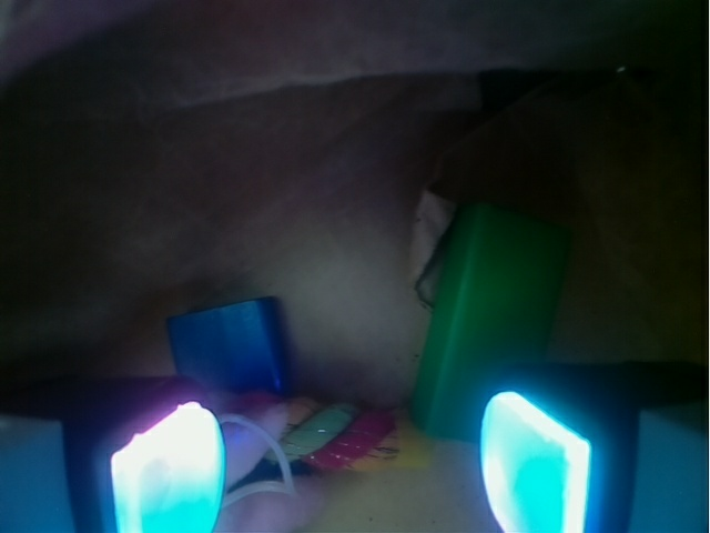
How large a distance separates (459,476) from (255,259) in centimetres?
9.2

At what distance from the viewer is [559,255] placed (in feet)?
0.302

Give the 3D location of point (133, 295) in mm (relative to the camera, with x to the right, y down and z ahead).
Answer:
(-64, 8, 112)

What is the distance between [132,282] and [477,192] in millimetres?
109

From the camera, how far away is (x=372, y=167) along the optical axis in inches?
4.46

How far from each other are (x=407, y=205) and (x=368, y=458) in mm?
71

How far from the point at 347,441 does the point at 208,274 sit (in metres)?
0.065

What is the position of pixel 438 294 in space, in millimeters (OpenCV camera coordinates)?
(28, 6, 100)

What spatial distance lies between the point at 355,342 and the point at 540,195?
2.83 inches

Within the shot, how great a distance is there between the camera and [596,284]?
0.350 ft

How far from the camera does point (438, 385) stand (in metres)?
0.091

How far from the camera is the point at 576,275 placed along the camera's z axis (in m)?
0.107

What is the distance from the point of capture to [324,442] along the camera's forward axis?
0.289 ft

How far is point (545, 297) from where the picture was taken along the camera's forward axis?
0.091 m

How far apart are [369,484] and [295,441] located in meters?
0.041

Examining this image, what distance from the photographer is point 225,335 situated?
10.3 cm

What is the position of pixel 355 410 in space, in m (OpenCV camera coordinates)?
(0.005, 0.037, 0.096)

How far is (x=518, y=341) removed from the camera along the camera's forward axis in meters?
0.091
